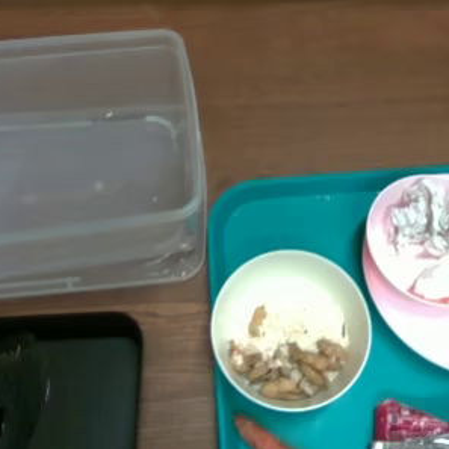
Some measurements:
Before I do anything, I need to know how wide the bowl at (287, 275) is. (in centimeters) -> 12.1 centimeters
